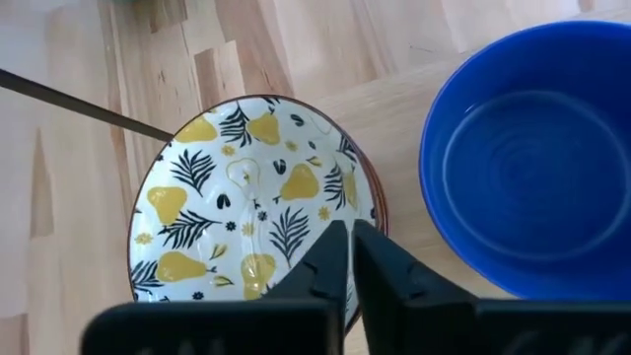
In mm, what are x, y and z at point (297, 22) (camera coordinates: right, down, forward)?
(-21, -134, 274)

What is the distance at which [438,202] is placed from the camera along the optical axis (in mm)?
157

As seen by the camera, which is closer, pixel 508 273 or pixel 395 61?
pixel 508 273

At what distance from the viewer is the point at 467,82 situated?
15.3 cm

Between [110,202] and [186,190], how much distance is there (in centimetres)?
17.9

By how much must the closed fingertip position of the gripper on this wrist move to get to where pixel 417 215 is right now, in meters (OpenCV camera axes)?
(0.048, 0.004, 0.085)

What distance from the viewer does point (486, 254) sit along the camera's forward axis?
15.8cm

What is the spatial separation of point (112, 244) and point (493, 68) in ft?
1.048

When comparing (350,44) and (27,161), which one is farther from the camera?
(27,161)

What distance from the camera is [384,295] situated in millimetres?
65

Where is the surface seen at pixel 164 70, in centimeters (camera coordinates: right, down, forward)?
(-15.2, -10.4, 30.7)

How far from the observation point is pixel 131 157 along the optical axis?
0.984 ft

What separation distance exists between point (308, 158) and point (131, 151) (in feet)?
0.720

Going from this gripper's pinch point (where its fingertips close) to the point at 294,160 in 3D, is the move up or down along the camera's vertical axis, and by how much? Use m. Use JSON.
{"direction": "up", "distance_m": 0.028}

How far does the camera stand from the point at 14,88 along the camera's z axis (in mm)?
140

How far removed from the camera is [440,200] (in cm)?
16.3

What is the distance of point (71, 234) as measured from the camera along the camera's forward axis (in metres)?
0.296

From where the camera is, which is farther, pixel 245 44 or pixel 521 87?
pixel 245 44

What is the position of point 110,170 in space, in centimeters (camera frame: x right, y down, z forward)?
(-20.1, -0.8, 30.2)

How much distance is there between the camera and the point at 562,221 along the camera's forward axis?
0.162 metres

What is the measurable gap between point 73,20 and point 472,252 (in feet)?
1.479

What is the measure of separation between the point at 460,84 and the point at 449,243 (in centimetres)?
7.4

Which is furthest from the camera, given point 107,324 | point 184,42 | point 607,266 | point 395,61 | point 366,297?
point 184,42

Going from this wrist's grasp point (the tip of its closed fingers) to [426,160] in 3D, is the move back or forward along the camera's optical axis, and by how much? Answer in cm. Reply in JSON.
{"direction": "forward", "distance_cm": 3.7}

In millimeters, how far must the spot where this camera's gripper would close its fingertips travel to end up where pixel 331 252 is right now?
33

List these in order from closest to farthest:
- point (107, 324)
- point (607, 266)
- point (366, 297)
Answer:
point (107, 324), point (366, 297), point (607, 266)

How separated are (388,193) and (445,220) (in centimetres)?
5.3
